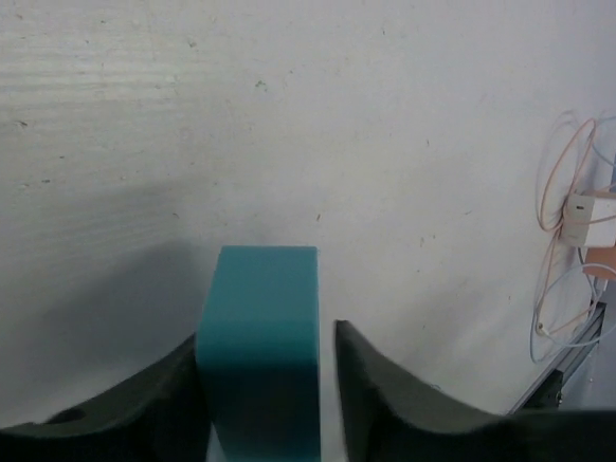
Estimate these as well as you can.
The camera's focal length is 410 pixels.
When painting this scene from back to front, would the blue cube adapter at 258,330 be painted before the white plug at 583,208? no
In a mirror-image copy of this picture, where would the blue cube adapter at 258,330 be relative to the white plug at 583,208: left or right? right
If the blue cube adapter at 258,330 stays put and the white plug at 583,208 is nudged so they separate, which way is the white plug at 583,208 nudged, right or left, as the camera sees it? right
A rangefinder aimed at the white plug at 583,208 accidentally measured the blue cube adapter at 258,330 instead. Is the resulting reading for the white plug at 583,208 too high or too low? too low
